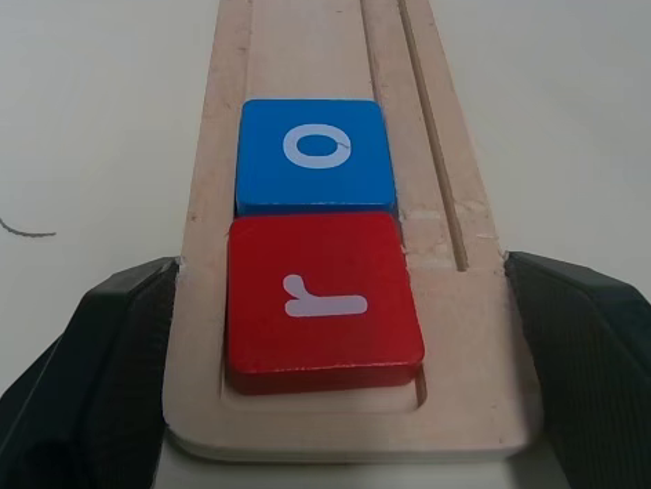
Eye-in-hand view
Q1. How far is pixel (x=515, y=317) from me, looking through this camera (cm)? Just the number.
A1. 9.8

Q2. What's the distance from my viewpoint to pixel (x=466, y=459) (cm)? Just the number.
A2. 8.7

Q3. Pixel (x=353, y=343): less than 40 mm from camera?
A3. No

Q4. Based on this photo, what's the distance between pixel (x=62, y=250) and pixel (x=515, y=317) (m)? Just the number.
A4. 0.089

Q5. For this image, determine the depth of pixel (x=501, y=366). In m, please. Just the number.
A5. 0.090

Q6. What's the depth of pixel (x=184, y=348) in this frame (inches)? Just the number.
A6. 3.6

